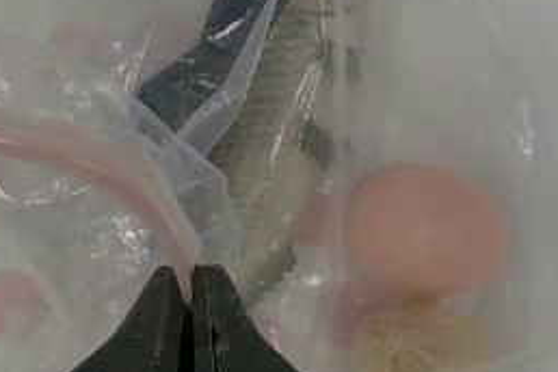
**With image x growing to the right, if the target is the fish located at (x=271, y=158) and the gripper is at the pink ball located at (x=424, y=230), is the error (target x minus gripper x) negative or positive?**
negative

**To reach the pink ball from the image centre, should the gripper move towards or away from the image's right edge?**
towards

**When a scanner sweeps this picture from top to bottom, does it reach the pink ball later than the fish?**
yes

